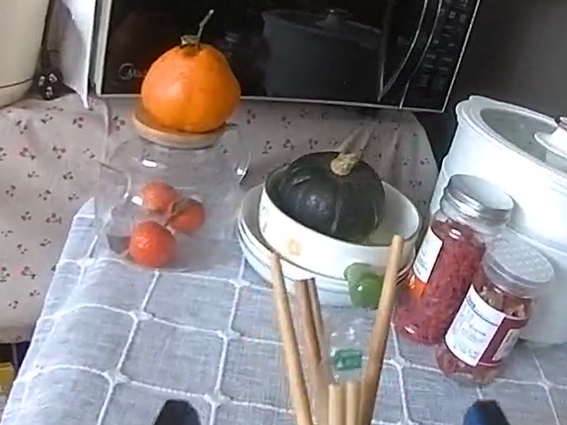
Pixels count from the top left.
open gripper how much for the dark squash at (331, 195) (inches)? 4.1 inches
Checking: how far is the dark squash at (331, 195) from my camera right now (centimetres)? 48.1 centimetres
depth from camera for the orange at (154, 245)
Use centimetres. 47.6 centimetres
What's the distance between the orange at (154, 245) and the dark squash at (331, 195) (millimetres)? 162 millimetres
